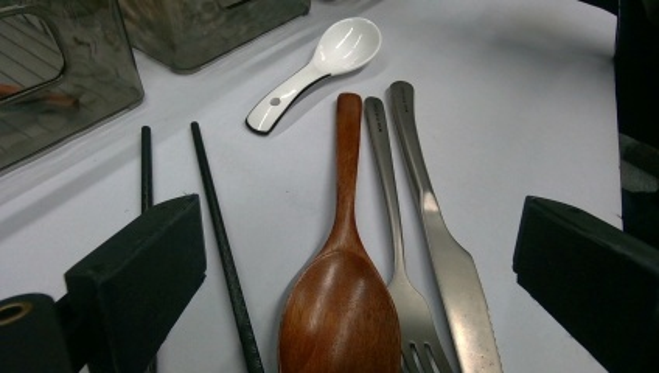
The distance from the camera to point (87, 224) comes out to 14.1 centimeters.
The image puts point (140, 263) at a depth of 6.4 centimeters.
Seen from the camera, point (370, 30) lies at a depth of 25.3 centimeters.
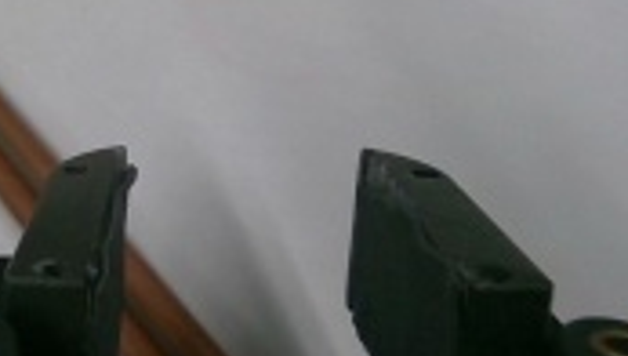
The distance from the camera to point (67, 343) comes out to 6.7 centimeters.
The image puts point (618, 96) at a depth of 14.6 centimeters.
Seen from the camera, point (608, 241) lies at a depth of 13.6 centimeters.
